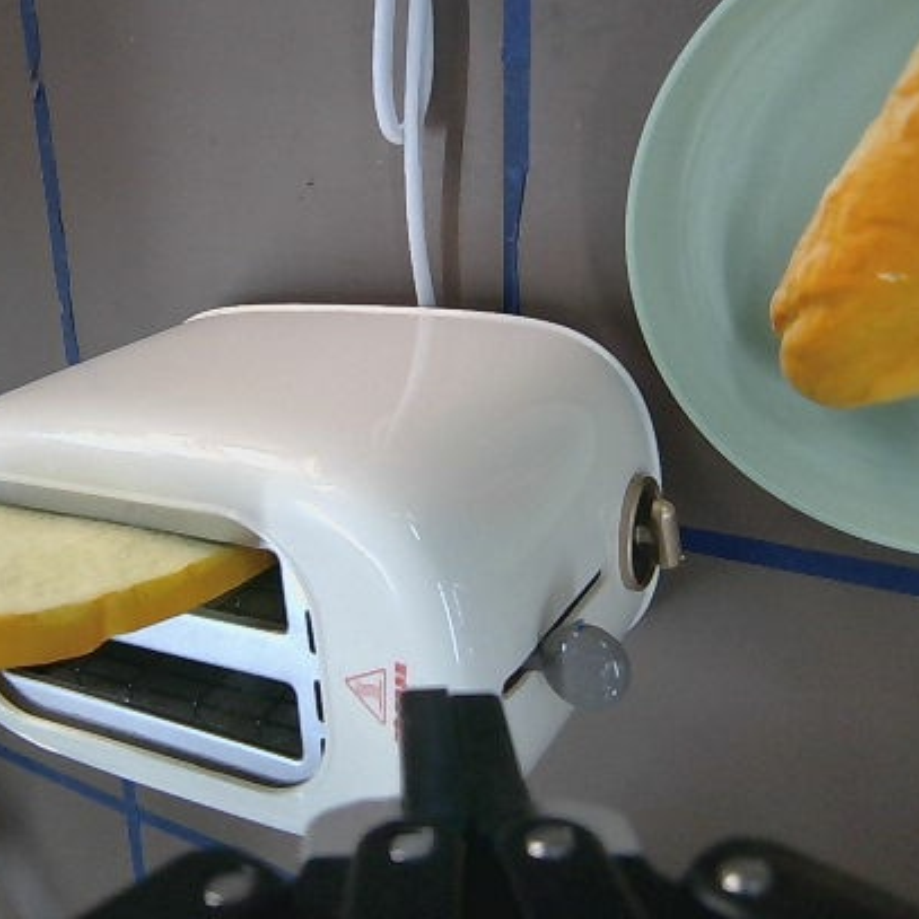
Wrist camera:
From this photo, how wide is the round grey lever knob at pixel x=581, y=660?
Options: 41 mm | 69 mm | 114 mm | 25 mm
25 mm
